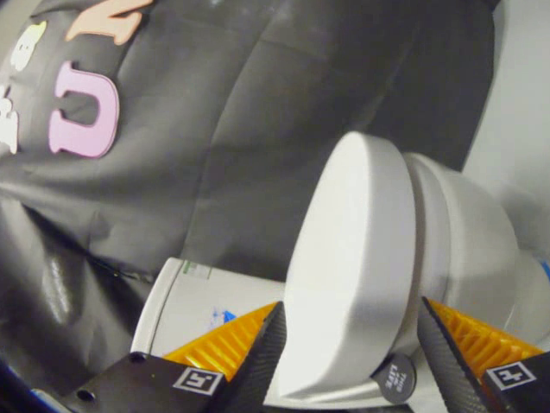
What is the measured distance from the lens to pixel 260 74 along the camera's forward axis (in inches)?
23.51

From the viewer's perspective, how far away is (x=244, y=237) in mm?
806

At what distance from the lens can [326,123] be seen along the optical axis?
64.2cm

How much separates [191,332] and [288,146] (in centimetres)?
51.8

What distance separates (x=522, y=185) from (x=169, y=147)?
85.4 cm

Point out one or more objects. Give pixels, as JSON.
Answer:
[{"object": "smooth white plastic toilet lid", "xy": [352, 263]}]

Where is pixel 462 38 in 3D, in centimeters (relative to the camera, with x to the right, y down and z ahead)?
(46.1, -53.2, 50.6)

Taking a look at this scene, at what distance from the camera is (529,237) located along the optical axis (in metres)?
0.386

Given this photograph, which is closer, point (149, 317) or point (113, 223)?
point (149, 317)

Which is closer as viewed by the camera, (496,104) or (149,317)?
(149,317)

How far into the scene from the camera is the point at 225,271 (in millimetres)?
617

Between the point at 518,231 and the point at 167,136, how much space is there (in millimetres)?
866

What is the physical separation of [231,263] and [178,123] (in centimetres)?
47.6

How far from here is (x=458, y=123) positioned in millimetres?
614

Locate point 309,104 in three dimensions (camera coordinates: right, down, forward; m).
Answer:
(0.070, -0.274, 0.622)

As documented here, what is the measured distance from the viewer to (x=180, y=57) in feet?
1.930

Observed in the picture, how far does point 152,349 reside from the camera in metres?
0.416
